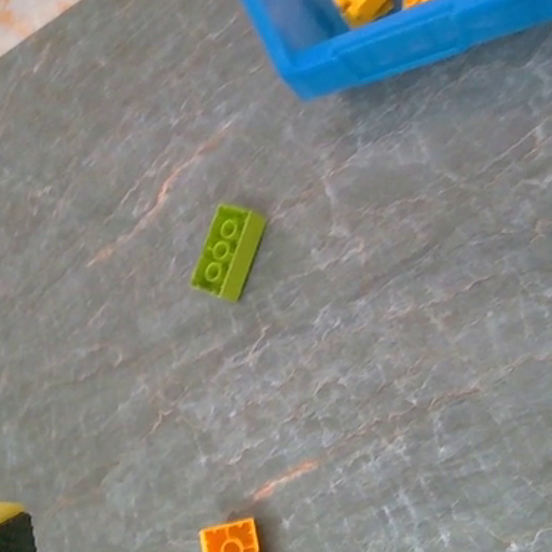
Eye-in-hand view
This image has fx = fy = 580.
Q1. If I draw an arrow from the lime green lego at (220, 273) to the gripper, does it point left or right?
[A] left [B] right
A1. B

Q2. If the gripper's shell got scuffed by the lime green lego at (220, 273), which side, right or left in the camera's view, would the scuff most likely be on?
[A] left [B] right
A2. A

